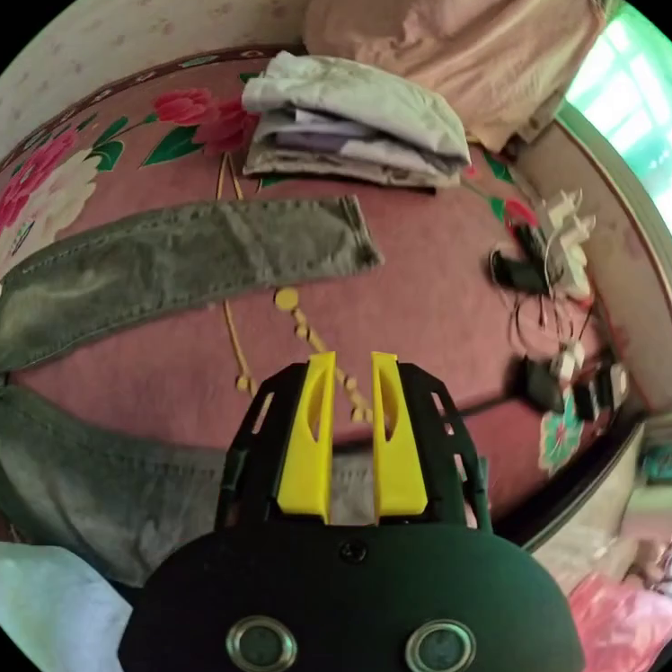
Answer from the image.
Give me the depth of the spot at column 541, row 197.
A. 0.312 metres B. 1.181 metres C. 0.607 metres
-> C. 0.607 metres
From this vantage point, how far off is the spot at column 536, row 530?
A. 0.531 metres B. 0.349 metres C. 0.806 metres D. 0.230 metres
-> D. 0.230 metres
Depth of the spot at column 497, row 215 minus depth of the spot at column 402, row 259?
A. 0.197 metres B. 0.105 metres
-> B. 0.105 metres
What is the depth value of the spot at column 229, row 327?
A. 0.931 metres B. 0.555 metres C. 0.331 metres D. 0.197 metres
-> C. 0.331 metres
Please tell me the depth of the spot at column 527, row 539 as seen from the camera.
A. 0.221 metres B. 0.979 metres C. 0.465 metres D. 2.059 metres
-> A. 0.221 metres
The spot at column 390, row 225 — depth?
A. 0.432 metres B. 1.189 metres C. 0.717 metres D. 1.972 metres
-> A. 0.432 metres
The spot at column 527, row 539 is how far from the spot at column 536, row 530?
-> 0.026 metres
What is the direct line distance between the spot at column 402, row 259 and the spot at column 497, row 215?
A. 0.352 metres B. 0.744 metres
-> A. 0.352 metres
